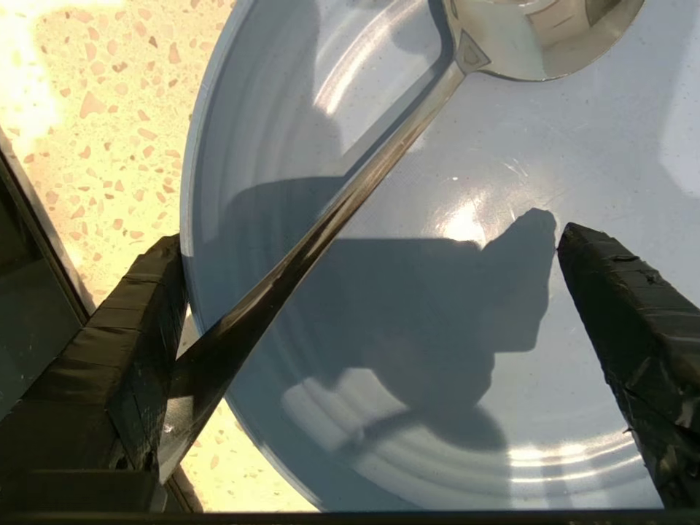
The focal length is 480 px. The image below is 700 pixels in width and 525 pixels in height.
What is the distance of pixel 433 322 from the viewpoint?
0.474ft

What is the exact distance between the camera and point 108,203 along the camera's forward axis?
13.5 centimetres

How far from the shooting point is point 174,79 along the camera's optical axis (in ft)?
0.426

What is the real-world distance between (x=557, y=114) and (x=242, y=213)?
0.299ft

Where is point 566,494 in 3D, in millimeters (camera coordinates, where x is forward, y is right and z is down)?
(154, 70, 75)

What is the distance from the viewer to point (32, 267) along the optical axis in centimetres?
13.4

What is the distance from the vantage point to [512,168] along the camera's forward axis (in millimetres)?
137

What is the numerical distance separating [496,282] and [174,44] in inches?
4.46

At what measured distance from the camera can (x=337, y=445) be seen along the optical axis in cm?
14.5

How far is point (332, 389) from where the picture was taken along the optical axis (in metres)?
0.145

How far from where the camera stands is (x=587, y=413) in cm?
15.3

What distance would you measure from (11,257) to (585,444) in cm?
18.6

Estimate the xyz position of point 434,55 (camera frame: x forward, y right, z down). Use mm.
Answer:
(128, 22, -55)

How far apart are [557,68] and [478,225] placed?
0.045 m

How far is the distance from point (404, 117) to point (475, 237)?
0.040 m

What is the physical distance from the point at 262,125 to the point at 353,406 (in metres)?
0.088

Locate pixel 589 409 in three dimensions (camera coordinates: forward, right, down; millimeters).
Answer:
(152, 76, 47)

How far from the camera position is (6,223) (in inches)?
5.15
